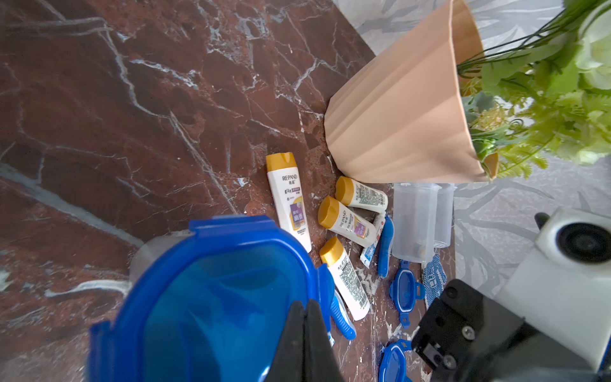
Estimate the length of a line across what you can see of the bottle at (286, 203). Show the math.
Actual span ≈ 3.6 cm
Opposite edges: (275, 206), (303, 200)
Span in the image = sqrt((303 - 275)^2 + (206 - 200)^2) = 29 px
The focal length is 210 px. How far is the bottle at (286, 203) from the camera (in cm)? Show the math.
Distance from the camera = focal length * actual span / span in the image = 210 * 3.6 / 29 = 26.1 cm
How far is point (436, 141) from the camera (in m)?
0.215
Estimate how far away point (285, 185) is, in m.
0.254
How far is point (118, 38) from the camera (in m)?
0.185
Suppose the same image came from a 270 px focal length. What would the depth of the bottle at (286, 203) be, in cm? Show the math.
Distance from the camera = focal length * actual span / span in the image = 270 * 3.6 / 29 = 33.5 cm
